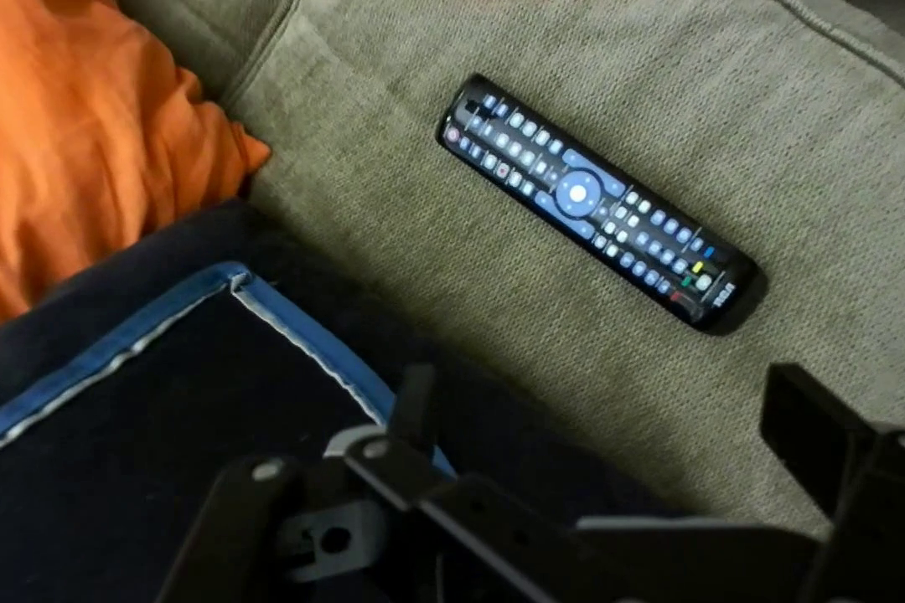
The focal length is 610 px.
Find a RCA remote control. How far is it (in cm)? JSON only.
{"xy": [602, 203], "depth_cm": 33.0}
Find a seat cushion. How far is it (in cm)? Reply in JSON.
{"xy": [826, 167], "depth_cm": 32.0}
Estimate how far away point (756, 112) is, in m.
0.33
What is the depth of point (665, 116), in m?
0.34
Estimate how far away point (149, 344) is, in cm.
27.8
